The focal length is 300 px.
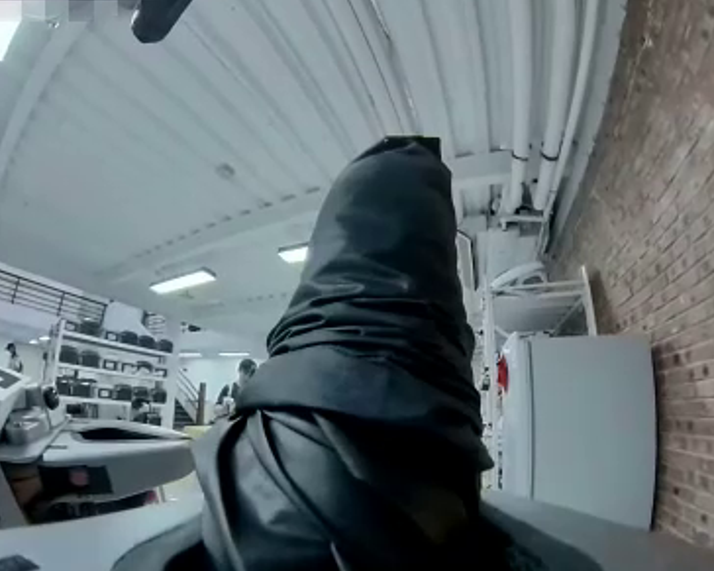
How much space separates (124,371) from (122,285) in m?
1.288

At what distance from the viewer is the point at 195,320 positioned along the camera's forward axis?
4.512 metres

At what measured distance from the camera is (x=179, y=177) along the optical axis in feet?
7.375

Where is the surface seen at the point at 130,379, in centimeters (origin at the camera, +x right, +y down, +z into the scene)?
(-344.9, 129.5, 368.1)

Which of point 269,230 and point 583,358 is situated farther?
point 269,230

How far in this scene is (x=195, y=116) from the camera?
5.787ft

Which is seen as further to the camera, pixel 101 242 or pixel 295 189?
pixel 101 242

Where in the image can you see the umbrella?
(373, 411)

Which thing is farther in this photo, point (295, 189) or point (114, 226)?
point (114, 226)

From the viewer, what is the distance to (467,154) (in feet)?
6.568

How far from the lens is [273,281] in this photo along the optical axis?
3907 millimetres

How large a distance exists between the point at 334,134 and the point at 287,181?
1.962 ft

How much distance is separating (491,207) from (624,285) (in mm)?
1476

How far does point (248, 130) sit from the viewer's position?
190.2 cm

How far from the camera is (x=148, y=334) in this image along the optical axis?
4237mm

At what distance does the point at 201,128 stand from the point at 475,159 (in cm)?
187.9

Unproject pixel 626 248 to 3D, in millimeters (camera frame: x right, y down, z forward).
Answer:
(1242, -225, 1117)

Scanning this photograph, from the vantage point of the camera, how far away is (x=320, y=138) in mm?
1977
